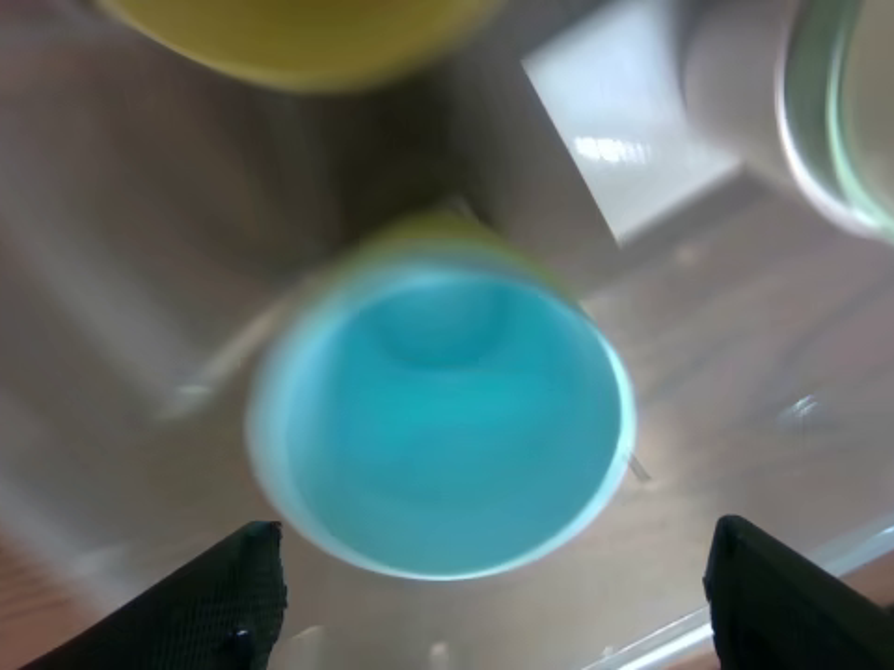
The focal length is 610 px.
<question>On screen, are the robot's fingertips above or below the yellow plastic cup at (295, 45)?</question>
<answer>below</answer>
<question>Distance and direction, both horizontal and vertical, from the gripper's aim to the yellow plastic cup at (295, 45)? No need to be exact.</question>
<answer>5 cm to the left / 7 cm up</answer>
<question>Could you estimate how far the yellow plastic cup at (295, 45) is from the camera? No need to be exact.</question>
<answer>about 15 cm</answer>
